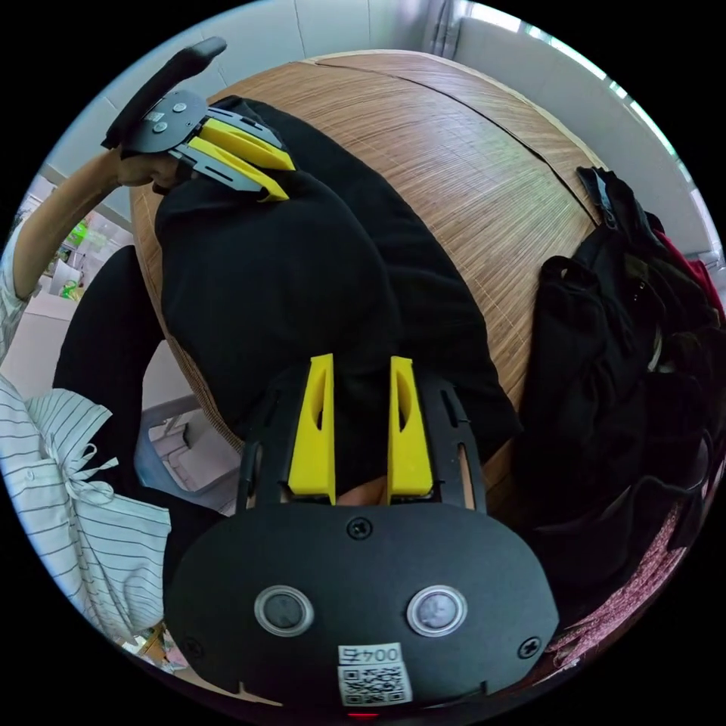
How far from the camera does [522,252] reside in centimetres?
20.7

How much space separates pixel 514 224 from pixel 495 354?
0.196m

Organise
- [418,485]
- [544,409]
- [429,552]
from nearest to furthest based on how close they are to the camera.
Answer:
[429,552], [418,485], [544,409]

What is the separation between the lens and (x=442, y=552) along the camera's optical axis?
0.038 metres

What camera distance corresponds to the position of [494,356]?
203mm

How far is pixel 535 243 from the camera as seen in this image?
0.207 meters

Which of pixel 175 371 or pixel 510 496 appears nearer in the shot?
pixel 510 496

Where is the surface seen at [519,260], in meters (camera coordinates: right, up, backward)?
(0.199, 0.140, -0.206)

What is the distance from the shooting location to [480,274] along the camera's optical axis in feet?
0.668

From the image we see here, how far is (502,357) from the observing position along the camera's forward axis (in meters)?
0.203

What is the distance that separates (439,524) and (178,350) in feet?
0.935

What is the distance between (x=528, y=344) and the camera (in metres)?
0.204

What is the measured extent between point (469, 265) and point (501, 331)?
0.270ft

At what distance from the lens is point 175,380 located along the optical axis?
29.35 inches

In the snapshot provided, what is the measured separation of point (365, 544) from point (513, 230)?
34.8cm

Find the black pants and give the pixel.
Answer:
[287,287]

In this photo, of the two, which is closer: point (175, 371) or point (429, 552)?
point (429, 552)

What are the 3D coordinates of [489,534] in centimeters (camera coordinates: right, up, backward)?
(3.4, -4.4, -4.0)
